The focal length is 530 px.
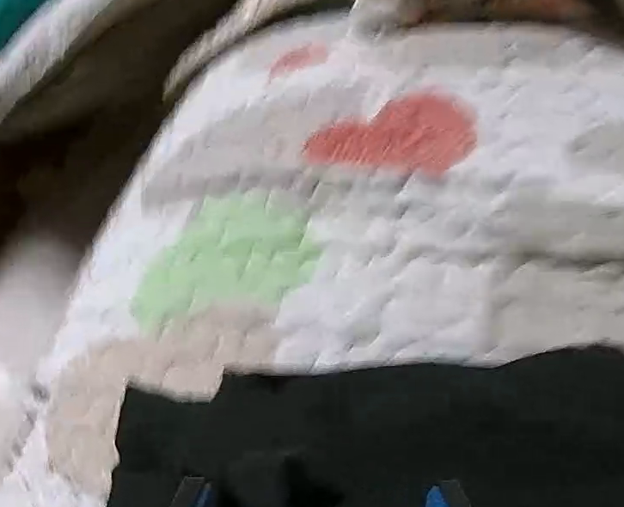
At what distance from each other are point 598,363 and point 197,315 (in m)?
0.176

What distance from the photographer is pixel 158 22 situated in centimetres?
45.3

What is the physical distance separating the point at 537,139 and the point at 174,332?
0.661 feet

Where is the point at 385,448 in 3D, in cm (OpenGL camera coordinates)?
(2.4, -6.2, -16.1)

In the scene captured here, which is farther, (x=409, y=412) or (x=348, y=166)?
(x=348, y=166)

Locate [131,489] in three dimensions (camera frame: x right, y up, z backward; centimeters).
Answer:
(-6.9, -8.7, -17.8)

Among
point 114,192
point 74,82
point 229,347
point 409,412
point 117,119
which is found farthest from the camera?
point 117,119

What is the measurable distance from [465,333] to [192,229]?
16.3 cm

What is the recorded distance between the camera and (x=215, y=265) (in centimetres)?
26.4

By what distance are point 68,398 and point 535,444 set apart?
0.225m

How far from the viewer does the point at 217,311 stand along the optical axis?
244 mm

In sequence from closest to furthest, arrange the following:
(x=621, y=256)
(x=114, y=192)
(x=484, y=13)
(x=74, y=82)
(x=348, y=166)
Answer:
(x=621, y=256) < (x=348, y=166) < (x=484, y=13) < (x=74, y=82) < (x=114, y=192)

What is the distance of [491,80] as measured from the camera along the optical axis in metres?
0.278

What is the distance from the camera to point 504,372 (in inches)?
6.57

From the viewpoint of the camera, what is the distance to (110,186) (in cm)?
105.2

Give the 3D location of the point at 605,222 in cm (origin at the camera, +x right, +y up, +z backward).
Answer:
(11.9, 1.7, -19.2)

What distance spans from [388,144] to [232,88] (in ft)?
0.510

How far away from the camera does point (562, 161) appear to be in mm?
228

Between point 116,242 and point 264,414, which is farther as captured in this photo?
point 116,242

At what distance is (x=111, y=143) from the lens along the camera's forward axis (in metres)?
1.173

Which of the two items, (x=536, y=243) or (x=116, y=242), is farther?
(x=116, y=242)

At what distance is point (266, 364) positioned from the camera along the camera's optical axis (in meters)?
0.217

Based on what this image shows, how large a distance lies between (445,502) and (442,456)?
57 mm
